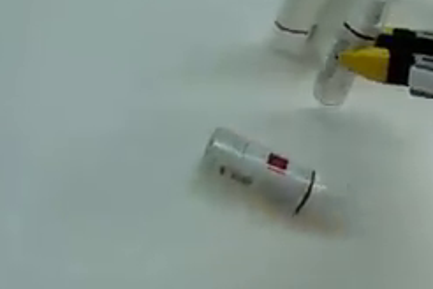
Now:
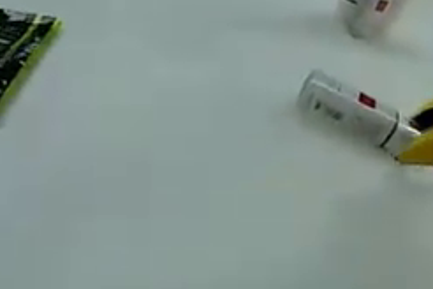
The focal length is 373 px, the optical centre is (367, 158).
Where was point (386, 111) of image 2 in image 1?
[299, 173]
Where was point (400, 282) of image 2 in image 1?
out of view
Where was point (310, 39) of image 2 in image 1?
[233, 79]
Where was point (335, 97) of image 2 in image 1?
[240, 161]
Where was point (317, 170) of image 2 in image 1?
[218, 247]
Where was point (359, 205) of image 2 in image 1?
[263, 286]
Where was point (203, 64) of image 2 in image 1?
[107, 124]
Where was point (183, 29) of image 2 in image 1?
[94, 80]
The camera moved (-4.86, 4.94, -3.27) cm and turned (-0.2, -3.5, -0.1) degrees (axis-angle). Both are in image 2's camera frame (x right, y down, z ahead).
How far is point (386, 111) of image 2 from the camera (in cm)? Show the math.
Match in image 1: (299, 173)
Lens distortion: small
Without the rotation = (299, 173) rotated by (0.2, 3.5, 0.1) degrees = (322, 171)
Shift in x = 322 - 386 = -64 px
Pixels from centre = 322 - 367 = -45 px
Depth = (focal length * move right - pixels from centre * move ahead) / shift = (373 * (-4.86) - (-45) * (-3.27)) / (-64) = (-1812.78 - 147.15) / (-64) = -1959.93 / (-64) = 30.6 cm
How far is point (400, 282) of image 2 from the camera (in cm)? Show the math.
Match in image 1: out of view, so can't triangulate
Estimated depth ≈ 23.4 cm
